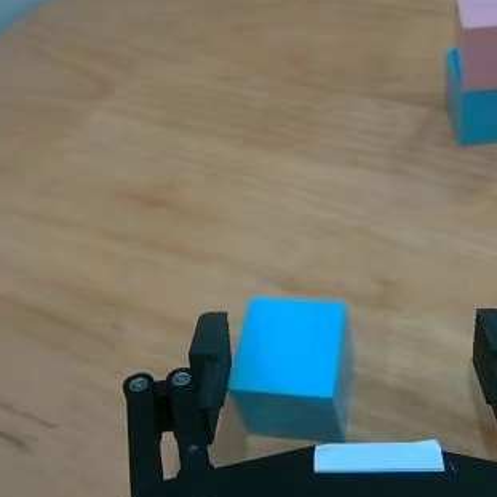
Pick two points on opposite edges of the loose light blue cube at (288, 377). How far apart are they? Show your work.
Actual size ≈ 4.1 cm
Endpoints: (285, 437), (293, 298)
Apparent size = √((293 − 285)² + (437 − 298)²) = 139 px
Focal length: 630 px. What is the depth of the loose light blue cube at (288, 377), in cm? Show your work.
Distance = focal length × actual size ÷ apparent size = 630 × 4.1 ÷ 139 = 18.6 cm
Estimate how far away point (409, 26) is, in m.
0.337
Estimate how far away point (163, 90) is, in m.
0.326
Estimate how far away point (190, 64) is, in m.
0.340
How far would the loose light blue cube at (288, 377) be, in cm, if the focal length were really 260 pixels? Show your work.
Distance = focal length × actual size ÷ apparent size = 260 × 4.1 ÷ 139 = 7.7 cm
